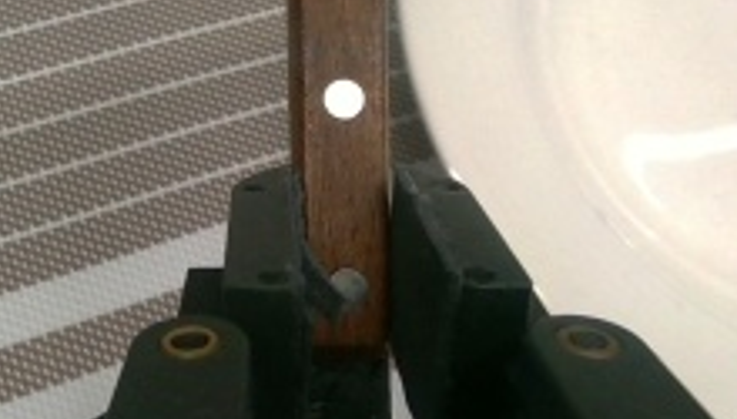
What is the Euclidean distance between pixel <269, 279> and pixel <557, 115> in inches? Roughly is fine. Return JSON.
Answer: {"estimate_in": 5}
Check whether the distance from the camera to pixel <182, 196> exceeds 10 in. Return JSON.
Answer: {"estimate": false}
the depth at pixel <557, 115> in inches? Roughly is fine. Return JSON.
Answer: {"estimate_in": 7}
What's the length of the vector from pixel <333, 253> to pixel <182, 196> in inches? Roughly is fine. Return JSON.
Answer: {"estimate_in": 3}
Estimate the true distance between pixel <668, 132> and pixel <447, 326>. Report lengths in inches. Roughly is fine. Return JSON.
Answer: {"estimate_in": 5}
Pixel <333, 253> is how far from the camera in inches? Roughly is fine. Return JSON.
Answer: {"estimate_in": 4}
